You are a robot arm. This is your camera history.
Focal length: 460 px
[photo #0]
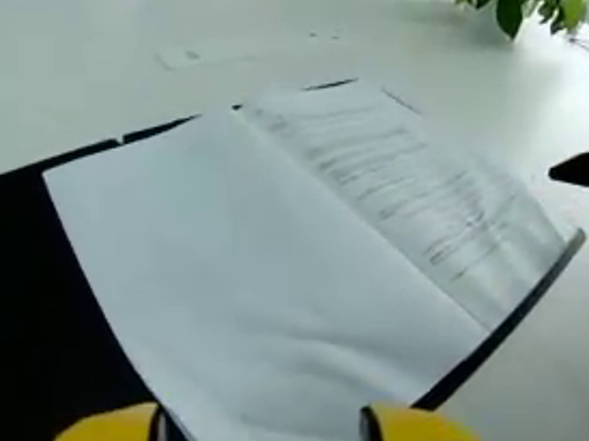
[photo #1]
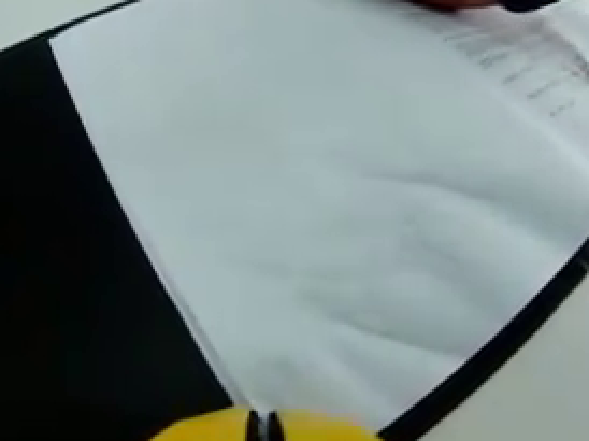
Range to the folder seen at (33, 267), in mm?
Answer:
Around 152mm
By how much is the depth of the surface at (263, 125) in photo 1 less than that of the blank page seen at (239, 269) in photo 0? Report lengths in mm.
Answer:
84mm
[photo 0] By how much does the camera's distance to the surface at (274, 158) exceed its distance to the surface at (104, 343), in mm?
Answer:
Around 138mm
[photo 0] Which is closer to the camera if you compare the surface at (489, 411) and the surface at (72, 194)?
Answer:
The surface at (489, 411)
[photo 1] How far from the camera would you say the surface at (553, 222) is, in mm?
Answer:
Around 165mm
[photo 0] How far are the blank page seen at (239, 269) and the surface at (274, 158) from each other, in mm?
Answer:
Around 120mm
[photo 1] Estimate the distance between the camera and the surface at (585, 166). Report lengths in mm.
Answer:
Around 184mm
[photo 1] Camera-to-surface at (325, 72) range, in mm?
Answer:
Around 223mm
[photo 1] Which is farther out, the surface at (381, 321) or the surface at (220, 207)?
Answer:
The surface at (220, 207)
